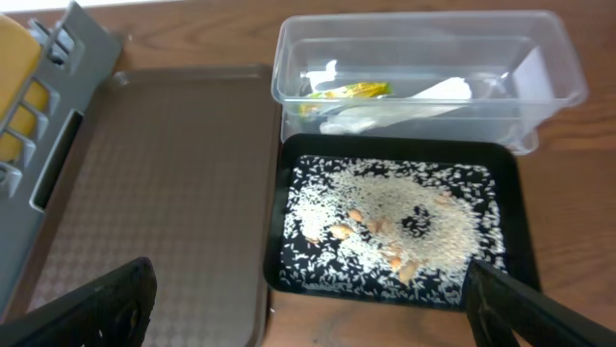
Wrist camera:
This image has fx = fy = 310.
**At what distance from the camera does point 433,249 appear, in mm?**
347 mm

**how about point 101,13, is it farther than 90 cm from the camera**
nope

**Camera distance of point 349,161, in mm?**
406 mm

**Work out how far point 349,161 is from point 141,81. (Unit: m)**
0.358 m

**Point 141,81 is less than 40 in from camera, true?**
yep

